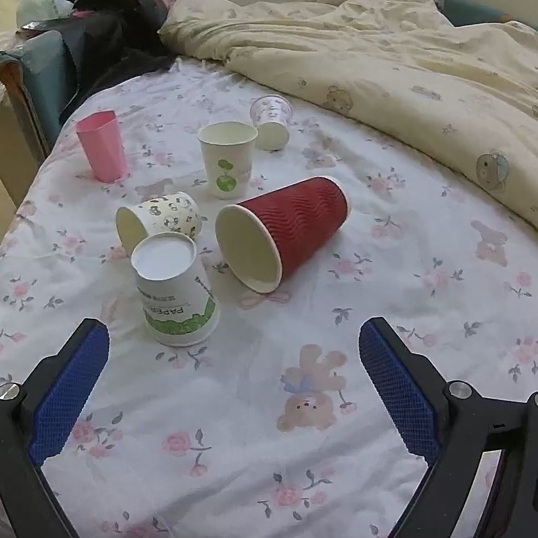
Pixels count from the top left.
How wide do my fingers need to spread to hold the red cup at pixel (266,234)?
7.3 cm
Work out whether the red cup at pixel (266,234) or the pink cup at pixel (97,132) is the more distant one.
the pink cup
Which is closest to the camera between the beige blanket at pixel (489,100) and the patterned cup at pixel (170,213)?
the patterned cup
